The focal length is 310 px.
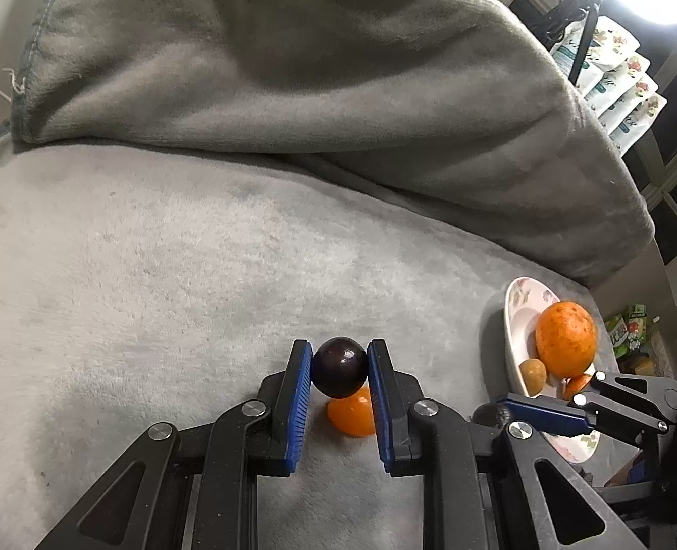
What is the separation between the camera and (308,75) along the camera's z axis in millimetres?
175

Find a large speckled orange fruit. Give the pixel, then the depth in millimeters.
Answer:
[566,338], 202 millimeters

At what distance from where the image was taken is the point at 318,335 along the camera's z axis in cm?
16.0

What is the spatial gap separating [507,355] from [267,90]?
24.6 centimetres

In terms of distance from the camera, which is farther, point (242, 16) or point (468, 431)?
point (242, 16)

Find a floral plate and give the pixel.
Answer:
(515,318)

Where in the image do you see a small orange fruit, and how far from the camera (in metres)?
(352, 416), 0.128 metres

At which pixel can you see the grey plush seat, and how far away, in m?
[144,287], 0.128 m

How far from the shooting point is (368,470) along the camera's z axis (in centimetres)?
12.9

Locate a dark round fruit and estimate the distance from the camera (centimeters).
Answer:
(340, 367), 11.2 centimeters

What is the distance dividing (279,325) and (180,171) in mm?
118

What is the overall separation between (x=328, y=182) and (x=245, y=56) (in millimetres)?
119

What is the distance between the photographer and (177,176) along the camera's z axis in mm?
171

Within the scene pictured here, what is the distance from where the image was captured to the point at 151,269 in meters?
0.134

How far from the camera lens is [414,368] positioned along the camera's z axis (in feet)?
0.580

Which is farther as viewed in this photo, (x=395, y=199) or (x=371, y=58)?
(x=395, y=199)

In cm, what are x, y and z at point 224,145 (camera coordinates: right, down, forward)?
(-7.7, -8.7, 18.8)

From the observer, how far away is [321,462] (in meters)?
0.122

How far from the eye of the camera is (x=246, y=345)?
0.139 m

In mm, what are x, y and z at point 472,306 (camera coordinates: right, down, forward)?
(109, 26, 236)

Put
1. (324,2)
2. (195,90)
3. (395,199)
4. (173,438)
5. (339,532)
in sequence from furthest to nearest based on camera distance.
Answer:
(395,199) → (195,90) → (324,2) → (339,532) → (173,438)

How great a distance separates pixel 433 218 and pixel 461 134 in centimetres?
9.4

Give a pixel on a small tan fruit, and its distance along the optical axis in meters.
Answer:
[533, 371], 0.191 meters
